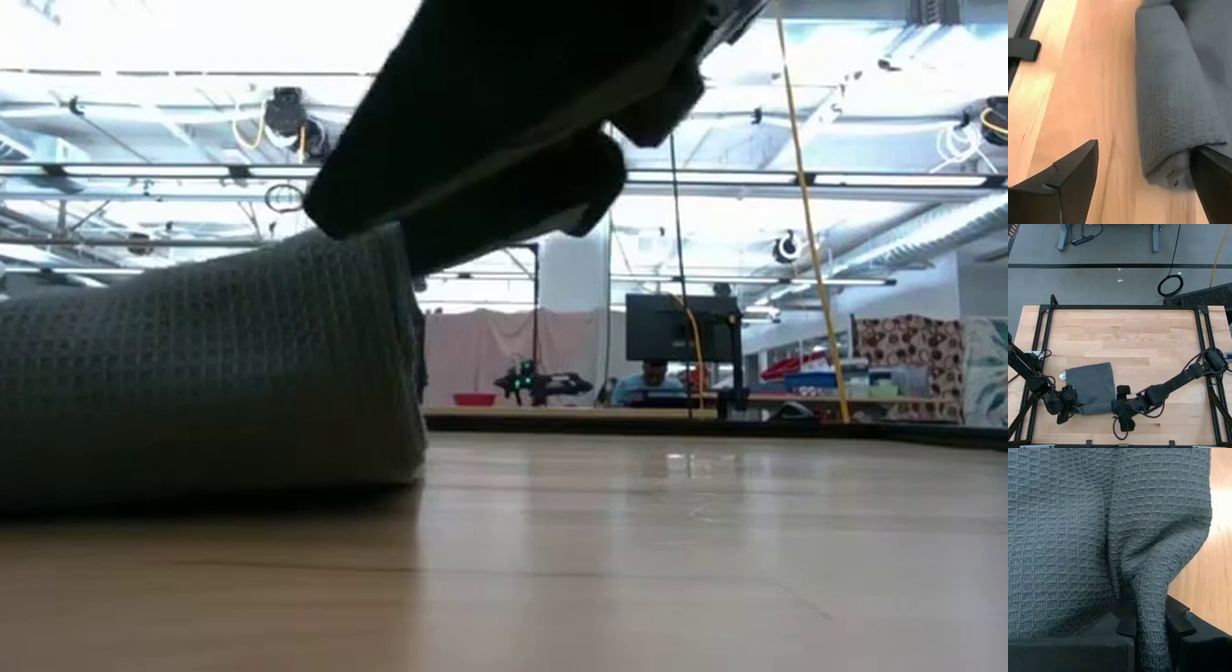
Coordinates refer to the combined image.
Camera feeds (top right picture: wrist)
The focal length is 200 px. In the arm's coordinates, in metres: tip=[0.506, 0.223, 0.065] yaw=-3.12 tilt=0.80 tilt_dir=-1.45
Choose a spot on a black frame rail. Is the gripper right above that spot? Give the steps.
Black frame rail: at (1013, 46)
Where the gripper would land: (1145, 168)
Error right in the image ≈ -0.136 m
Error up in the image ≈ 0.127 m
Image right, in the arm's axes = (cos(yaw), sin(yaw)) = (cos(-3.12), sin(-3.12)) = (-1.000, -0.022)
Image up, in the arm's axes = (-sin(yaw), cos(yaw)) = (0.022, -1.000)
Move = error right × image right + error up × image up = -0.136 × (-1.000, -0.022) + 0.127 × (0.022, -1.000) = (0.139, -0.124) m
New position = tip + move = (0.506, 0.223) + (0.139, -0.124) = (0.645, 0.099) m
Distance to move = √(0.139² + (-0.124)²) = 0.186 m
Lined up (within 0.02 m)? 0.186 ≥ 0.02, so no
